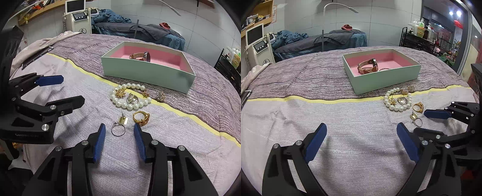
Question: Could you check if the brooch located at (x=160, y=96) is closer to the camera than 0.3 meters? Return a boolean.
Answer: true

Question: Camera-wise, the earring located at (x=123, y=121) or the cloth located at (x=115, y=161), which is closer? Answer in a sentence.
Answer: That would be the cloth.

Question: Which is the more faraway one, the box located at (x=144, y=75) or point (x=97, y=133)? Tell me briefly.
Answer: The box located at (x=144, y=75), by depth.

